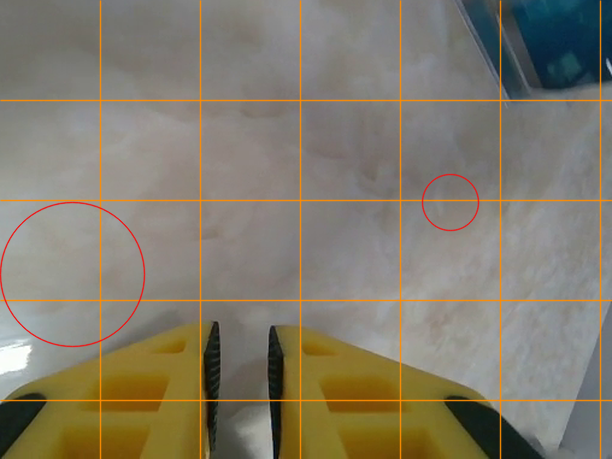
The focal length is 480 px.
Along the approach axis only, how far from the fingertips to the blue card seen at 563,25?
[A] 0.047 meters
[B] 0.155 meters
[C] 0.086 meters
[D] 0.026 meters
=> [B]
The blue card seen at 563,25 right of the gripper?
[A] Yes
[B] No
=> [A]
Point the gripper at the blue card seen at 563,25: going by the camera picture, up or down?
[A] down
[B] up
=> [B]
